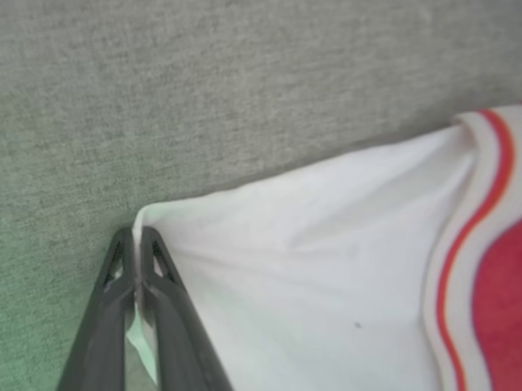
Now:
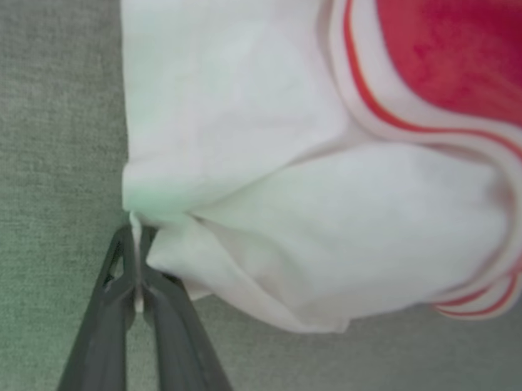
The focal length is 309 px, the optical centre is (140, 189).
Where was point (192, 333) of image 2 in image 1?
on the gripper
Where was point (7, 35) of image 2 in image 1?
out of view
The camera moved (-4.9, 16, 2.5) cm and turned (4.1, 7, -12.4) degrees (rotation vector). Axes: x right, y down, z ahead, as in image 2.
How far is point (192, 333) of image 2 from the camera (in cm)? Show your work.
Match in image 1: it moves with the camera, so can't triangulate
Depth by eye ≈ 6.3 cm
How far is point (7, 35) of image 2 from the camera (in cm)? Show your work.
Match in image 1: out of view, so can't triangulate
Depth by eye ≈ 7.6 cm
